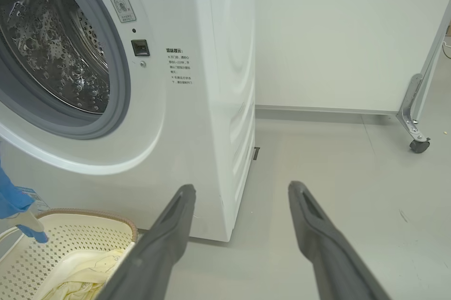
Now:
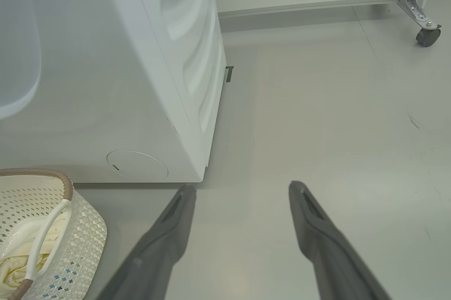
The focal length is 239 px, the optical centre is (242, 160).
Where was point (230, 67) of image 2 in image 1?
[257, 148]
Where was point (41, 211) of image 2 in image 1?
[92, 246]
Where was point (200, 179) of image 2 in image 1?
[228, 239]
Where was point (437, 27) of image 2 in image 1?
[426, 140]
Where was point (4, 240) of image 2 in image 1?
[55, 265]
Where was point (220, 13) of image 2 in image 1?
[255, 105]
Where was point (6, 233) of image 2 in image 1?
[58, 259]
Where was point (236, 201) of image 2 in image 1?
[254, 263]
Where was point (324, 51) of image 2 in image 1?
[334, 146]
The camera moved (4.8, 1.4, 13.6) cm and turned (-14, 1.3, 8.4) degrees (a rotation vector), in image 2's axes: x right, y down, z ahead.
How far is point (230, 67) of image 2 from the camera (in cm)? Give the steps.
Match in image 1: (257, 148)
Lens distortion: small
With the camera's turn undone = (257, 148) rotated by (14, -1.3, -8.4) degrees = (246, 86)
Shift in y = 86 - 67 = 19 px
Pixels from centre = 86 - 160 = -74 px
Depth = (focal length * move down - pixels from centre * move ahead) / shift = (239 * 1.4 - (-74) * 13.6) / 19 = (334.6 - (-1006.4)) / 19 = 1341 / 19 = 70.6 cm
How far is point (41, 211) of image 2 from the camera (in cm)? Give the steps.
Match in image 1: (92, 246)
Lens distortion: too large to triangulate
Estimated depth ≈ 45.4 cm
